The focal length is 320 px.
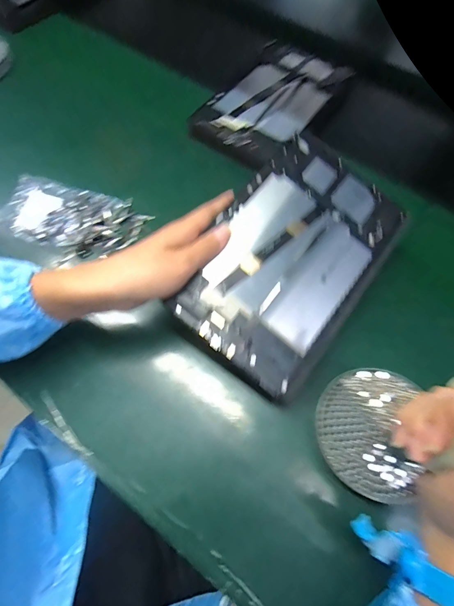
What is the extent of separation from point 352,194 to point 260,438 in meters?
0.27

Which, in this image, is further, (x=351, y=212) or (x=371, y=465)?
(x=351, y=212)

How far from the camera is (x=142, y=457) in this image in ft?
0.98

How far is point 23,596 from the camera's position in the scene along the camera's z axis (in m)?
0.23

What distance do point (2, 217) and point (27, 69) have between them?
0.30 m

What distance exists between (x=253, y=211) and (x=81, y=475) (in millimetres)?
358

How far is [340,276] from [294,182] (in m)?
0.11

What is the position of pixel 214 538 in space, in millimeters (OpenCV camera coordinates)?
(-10, 203, 274)

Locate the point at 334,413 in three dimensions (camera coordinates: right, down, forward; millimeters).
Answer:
(104, 107, 309)

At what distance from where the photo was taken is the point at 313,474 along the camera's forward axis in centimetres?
29.3

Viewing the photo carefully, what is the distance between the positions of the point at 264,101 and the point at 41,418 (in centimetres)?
50.3

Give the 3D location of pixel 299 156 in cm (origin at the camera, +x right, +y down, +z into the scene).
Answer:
(7.7, -15.5, 33.5)

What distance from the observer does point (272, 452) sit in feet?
0.98

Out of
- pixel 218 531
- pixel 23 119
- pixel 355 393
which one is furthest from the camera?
pixel 23 119

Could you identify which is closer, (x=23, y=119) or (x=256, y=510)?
(x=256, y=510)

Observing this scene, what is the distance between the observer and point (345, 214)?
1.074 ft

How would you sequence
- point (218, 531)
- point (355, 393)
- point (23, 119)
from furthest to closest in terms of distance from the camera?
1. point (23, 119)
2. point (355, 393)
3. point (218, 531)

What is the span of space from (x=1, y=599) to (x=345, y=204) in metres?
0.42

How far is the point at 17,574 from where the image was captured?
0.24 metres

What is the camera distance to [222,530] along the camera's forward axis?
0.28 metres

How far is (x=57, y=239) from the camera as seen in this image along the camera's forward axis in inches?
14.79

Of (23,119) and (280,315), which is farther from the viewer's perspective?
(23,119)

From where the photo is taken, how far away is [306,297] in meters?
0.30
